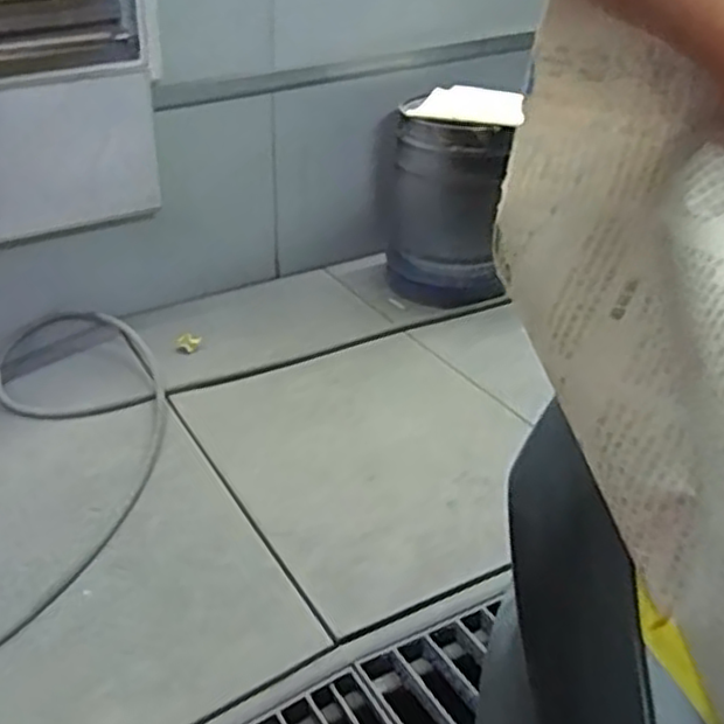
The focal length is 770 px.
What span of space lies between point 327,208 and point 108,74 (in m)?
0.59

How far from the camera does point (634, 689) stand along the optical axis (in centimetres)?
25.3

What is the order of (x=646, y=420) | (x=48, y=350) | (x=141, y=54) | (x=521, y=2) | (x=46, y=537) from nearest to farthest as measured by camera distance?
(x=646, y=420)
(x=46, y=537)
(x=141, y=54)
(x=48, y=350)
(x=521, y=2)

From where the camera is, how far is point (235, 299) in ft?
5.16

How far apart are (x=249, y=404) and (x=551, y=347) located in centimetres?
109.1

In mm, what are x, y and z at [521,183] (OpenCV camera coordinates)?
(58, -67, 303)

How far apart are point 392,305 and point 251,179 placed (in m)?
0.42

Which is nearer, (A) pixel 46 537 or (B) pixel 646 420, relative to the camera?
(B) pixel 646 420

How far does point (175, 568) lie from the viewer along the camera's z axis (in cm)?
104.8

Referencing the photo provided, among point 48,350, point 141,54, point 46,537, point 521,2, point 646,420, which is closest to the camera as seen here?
point 646,420

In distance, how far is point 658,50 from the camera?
0.26m

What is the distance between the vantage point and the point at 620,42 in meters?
0.27

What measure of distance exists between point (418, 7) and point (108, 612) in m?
1.33

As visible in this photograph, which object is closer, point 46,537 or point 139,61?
point 46,537

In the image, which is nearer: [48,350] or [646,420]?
[646,420]

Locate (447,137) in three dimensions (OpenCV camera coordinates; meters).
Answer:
(0.146, -0.405, 1.438)

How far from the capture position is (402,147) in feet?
4.87

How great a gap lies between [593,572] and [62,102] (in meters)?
1.22

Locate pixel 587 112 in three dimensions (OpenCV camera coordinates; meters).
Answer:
(0.075, -0.085, 0.281)

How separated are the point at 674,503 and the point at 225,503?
938mm

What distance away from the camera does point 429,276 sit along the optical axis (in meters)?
1.60

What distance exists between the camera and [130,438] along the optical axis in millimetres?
1264

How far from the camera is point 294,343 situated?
1.51 meters
